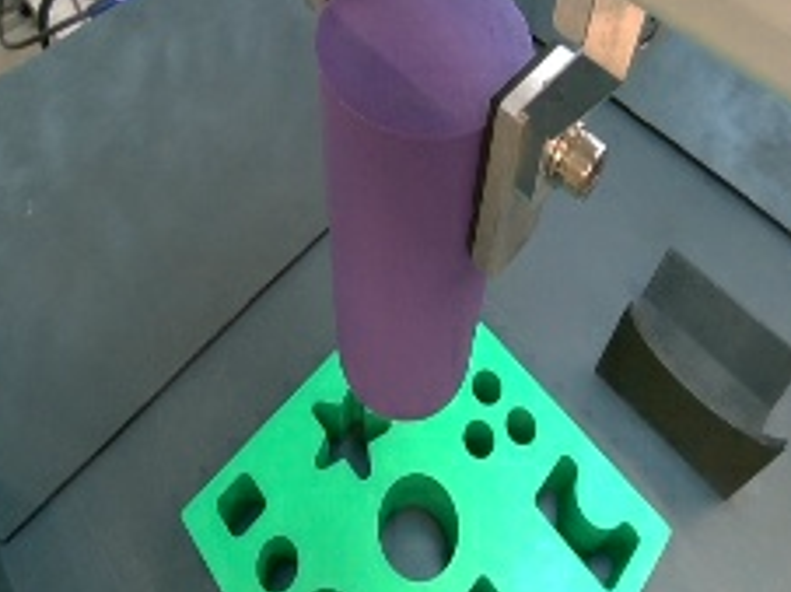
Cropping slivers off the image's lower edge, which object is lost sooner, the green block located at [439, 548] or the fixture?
the green block

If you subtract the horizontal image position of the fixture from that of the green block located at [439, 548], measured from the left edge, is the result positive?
no

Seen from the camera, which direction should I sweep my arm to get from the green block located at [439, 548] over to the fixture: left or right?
right

